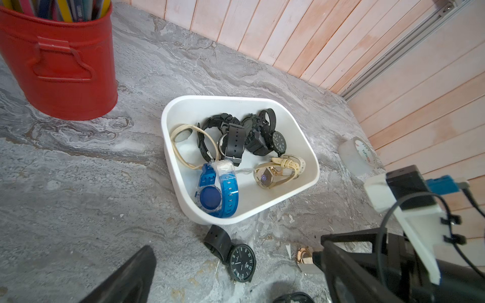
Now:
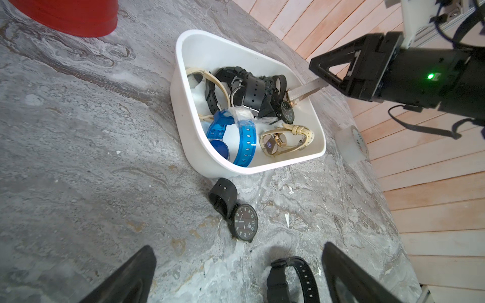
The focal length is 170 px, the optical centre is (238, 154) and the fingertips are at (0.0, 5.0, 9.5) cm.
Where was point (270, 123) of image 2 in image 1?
[263, 155]
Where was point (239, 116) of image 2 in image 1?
[220, 172]
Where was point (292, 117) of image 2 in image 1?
[284, 146]
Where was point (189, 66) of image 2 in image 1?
[179, 124]
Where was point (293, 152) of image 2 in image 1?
[287, 183]
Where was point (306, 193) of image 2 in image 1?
[308, 218]
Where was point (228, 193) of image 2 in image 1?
[219, 240]
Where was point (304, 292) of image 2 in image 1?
out of view
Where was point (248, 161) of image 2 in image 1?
[234, 209]
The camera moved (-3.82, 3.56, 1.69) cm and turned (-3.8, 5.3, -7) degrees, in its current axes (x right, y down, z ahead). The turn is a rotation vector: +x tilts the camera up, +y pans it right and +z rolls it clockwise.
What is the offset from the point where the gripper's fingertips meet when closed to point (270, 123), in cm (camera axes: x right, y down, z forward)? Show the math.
Same point in image 1: (263, 155)
Lens distortion: small, but non-square pixels can throw off triangulation
Depth by eye ≈ 30.7 cm
Right of the camera ≈ 5.8 cm
Down from the camera ≈ -5.2 cm
From the fingertips = (right, down, depth) - fingertips = (5.8, -5.2, 30.7) - (0.0, 5.0, 9.5) = (5.8, -10.2, 21.2) cm
Between the fingers? no
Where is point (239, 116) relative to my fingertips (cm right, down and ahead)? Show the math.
Same point in image 1: (220, 172)
Lens distortion: small, but non-square pixels can throw off triangulation
Depth by eye ≈ 16.3 cm
Right of the camera ≈ 0.1 cm
Down from the camera ≈ -3.4 cm
From the fingertips = (right, down, depth) - fingertips = (0.1, -3.4, 16.3) - (0.0, 5.0, 9.5) = (0.1, -8.4, 6.8) cm
Between the fingers? no
